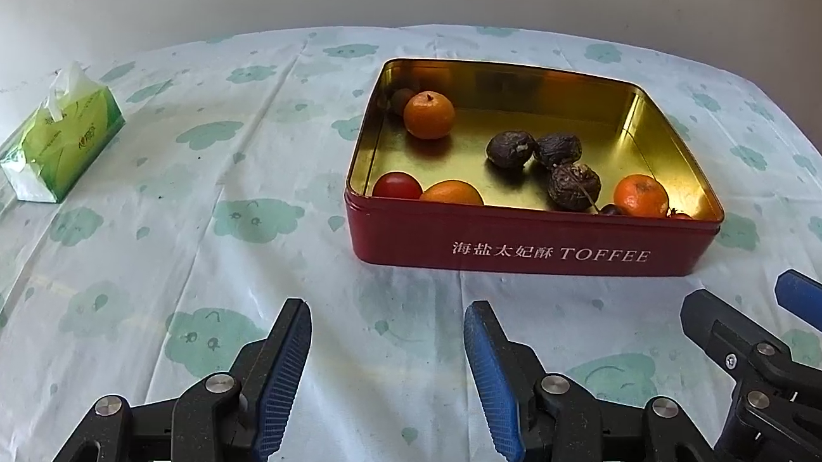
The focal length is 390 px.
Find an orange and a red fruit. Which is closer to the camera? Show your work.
Orange: pixel (427, 111), depth ≈ 29.3 cm
Red fruit: pixel (391, 186), depth ≈ 23.6 cm
Depths: 23.6 < 29.3
Answer: red fruit
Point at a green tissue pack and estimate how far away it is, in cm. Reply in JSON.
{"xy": [78, 120], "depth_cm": 29.7}
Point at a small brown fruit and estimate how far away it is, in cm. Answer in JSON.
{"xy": [511, 148], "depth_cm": 26.9}
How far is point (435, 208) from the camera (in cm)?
19.1
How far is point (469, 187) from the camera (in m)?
0.226
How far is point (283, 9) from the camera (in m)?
0.615
